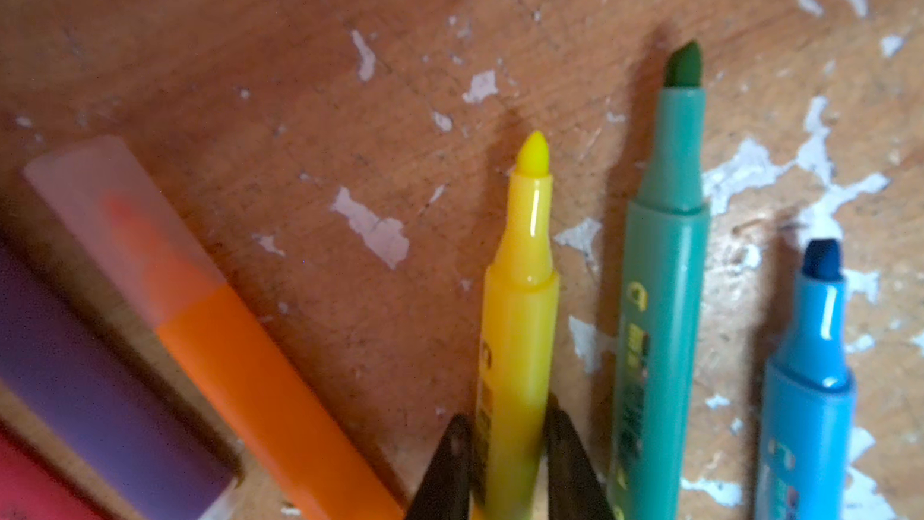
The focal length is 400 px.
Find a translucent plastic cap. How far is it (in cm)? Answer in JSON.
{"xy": [94, 183], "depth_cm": 7.7}
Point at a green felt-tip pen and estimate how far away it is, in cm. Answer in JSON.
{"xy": [668, 213], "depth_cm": 7.3}
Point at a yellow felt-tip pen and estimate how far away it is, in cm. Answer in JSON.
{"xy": [521, 280], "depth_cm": 7.6}
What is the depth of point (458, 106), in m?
0.08
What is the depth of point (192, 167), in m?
0.09
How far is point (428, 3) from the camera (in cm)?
7.4
